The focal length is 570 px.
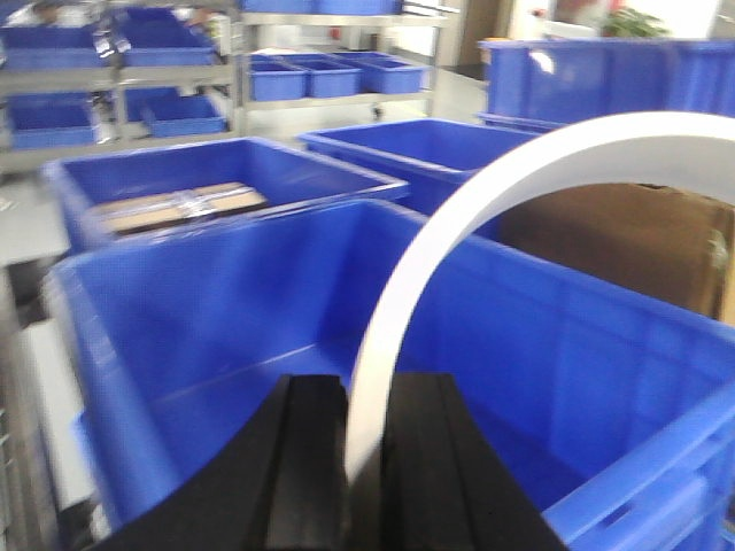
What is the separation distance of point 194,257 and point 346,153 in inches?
18.19

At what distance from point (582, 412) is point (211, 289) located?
0.341 meters

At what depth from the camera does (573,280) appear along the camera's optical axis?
0.416 metres

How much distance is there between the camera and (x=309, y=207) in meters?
0.592

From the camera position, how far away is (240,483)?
0.258 ft

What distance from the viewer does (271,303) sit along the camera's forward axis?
59.2 cm

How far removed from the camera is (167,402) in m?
0.548

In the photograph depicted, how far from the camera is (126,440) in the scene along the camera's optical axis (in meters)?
0.268

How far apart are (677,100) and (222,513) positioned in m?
1.106

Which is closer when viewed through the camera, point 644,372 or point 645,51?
point 644,372

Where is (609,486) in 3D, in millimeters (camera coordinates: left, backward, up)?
(-102, -230, -94)

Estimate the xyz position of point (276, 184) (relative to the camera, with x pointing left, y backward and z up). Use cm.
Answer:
(12.5, -92.5, 10.9)

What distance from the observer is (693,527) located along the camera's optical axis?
0.276 m

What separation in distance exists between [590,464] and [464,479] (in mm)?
413

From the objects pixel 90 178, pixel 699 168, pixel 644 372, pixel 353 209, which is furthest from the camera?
pixel 90 178

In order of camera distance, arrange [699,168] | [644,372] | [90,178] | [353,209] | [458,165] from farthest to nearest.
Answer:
[458,165]
[90,178]
[353,209]
[644,372]
[699,168]

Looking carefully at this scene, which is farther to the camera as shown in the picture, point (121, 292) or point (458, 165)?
point (458, 165)

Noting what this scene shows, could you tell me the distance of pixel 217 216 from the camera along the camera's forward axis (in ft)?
2.738

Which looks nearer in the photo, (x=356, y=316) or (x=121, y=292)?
(x=121, y=292)

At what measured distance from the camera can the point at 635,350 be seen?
38.4 cm

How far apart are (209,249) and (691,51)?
87.2cm

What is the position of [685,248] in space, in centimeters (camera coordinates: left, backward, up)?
(-30.9, -53.6, 0.3)

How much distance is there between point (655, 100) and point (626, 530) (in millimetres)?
950
